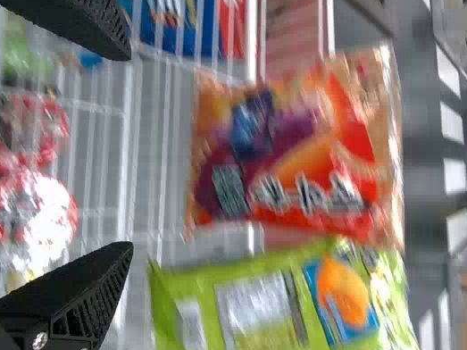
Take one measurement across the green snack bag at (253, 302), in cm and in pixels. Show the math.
Physical span ≈ 21.6 cm
Edge pixels: (152, 302), (405, 302)
Span in the image = 405 - 152 = 253 px
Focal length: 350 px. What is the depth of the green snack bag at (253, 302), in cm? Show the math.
Depth = focal length × physical span / span in the image = 350 × 21.6 / 253 = 29.9 cm
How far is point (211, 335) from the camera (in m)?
0.272
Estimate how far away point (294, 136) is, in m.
0.280
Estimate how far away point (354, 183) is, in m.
0.268
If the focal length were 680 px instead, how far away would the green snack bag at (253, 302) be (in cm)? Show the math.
Depth = focal length × physical span / span in the image = 680 × 21.6 / 253 = 58.1 cm
